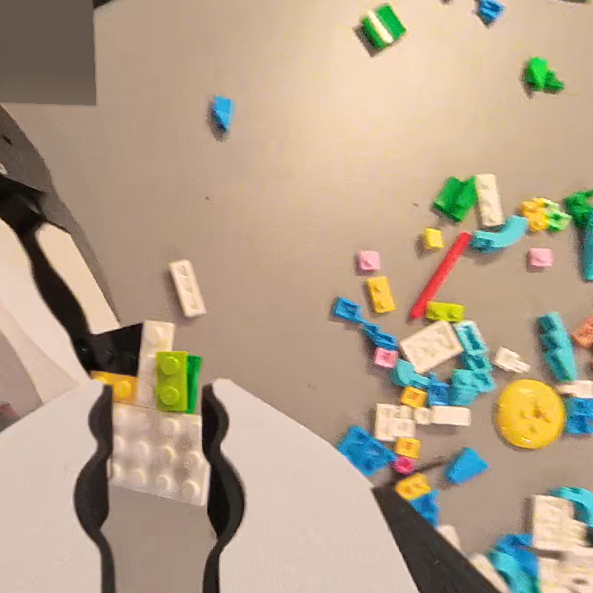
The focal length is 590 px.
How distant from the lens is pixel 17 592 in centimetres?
6.2

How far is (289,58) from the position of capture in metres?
0.31

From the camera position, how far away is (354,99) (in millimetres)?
314

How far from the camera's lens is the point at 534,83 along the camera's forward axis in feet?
1.12

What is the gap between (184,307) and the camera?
26.0 centimetres

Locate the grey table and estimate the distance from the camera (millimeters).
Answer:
(296, 102), 304 millimeters

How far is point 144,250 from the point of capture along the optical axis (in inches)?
10.41

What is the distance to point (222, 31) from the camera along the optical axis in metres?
0.30

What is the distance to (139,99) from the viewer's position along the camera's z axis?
0.28 m
